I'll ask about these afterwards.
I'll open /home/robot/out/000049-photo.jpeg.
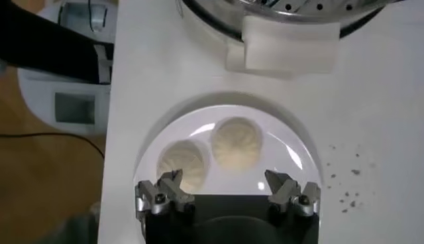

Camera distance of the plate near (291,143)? Somewhere near 0.362 meters.
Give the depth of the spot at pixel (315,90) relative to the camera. Its depth is about 0.385 meters.
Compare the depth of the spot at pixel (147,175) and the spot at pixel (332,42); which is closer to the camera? The closer one is the spot at pixel (332,42).
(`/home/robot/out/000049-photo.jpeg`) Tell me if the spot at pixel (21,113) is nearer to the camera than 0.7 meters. nope
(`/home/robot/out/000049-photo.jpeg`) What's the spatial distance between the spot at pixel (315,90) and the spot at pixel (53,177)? Close to 1.347 meters.
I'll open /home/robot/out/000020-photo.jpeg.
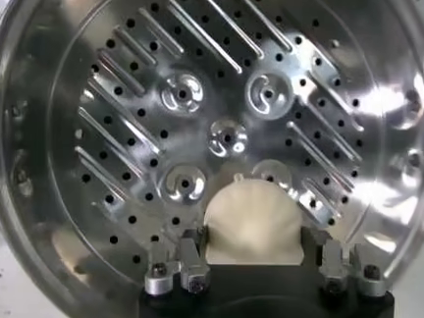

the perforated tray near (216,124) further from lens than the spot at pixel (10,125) yep
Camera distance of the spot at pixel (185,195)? Somewhere near 0.274 meters.
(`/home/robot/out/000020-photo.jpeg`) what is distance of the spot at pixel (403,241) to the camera Estimated at 0.220 meters.
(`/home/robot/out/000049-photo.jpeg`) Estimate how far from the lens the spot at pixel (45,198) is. I'd say 1.155 meters.
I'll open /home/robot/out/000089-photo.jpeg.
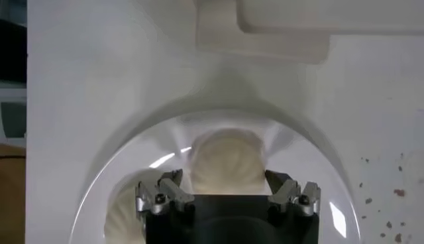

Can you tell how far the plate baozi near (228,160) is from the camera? Roughly 0.233 meters from the viewpoint.
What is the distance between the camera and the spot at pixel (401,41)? The spot at pixel (401,41) sits about 0.269 meters away.
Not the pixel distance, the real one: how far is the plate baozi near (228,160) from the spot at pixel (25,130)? My estimate is 0.841 meters.
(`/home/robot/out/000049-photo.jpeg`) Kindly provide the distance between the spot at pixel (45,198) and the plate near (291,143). Looks like 1.359 meters.
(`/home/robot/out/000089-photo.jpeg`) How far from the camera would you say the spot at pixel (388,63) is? 0.268 meters from the camera.
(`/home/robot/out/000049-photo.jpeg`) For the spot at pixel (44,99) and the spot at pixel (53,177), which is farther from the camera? The spot at pixel (53,177) is the farther one.
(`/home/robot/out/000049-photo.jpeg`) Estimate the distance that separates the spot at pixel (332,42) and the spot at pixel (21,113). 1.486 meters or so.
